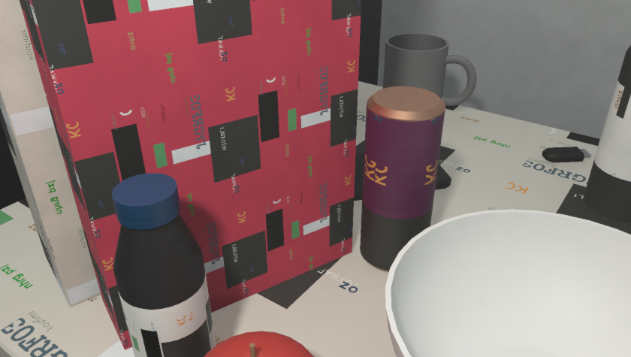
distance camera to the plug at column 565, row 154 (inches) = 21.9
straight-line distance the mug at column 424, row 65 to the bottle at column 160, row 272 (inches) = 17.1
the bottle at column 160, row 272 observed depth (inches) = 10.2
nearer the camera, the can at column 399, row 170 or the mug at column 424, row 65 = can
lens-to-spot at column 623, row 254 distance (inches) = 13.2
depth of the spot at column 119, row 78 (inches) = 10.7
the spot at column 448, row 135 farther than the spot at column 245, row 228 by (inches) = 10.1
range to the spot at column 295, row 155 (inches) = 14.1
